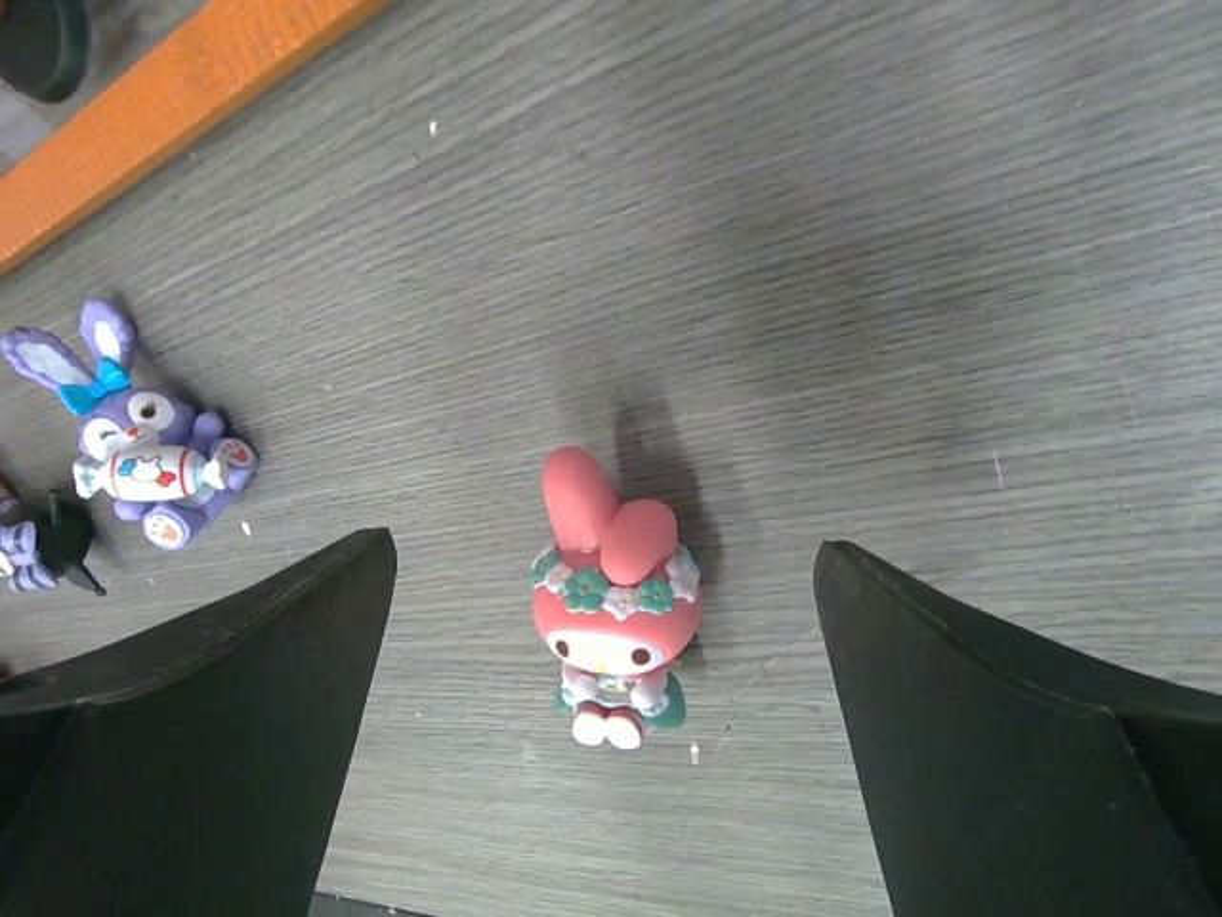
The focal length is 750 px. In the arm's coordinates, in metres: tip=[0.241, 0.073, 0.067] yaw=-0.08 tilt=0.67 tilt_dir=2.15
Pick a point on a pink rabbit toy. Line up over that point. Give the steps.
Pink rabbit toy: pixel (617, 581)
Going straight down, the gripper lands at: (693, 461)
Error right in the image ≈ -0.005 m
Error up in the image ≈ -0.019 m
Image right, in the arm's axes = (cos(yaw), sin(yaw)) = (cos(-0.08), sin(-0.08)) = (0.997, -0.080)
Image up, in the arm's axes = (-sin(yaw), cos(yaw)) = (0.080, 0.997)
Move = error right × image right + error up × image up = -0.005 × (0.997, -0.080) + (-0.019) × (0.080, 0.997) = (-0.007, -0.019) m
Goal = tip + move = (0.241, 0.073) + (-0.007, -0.019) = (0.234, 0.054) m
Distance to move = √((-0.007)² + (-0.019)²) = 0.02025 m
Lined up already (within 0.02 m)? 0.02025 ≥ 0.02, so no
